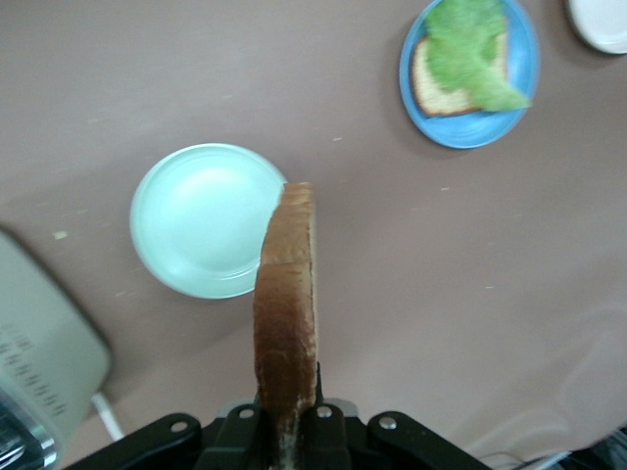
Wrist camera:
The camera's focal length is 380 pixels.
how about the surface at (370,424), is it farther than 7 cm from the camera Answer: yes
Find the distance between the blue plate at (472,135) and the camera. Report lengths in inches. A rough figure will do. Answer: approximately 21 in
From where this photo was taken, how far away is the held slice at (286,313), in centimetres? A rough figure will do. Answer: approximately 10 cm
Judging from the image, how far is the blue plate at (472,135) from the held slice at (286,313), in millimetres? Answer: approximately 512 mm
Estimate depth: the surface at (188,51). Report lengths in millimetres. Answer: approximately 439 mm
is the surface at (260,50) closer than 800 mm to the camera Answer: yes
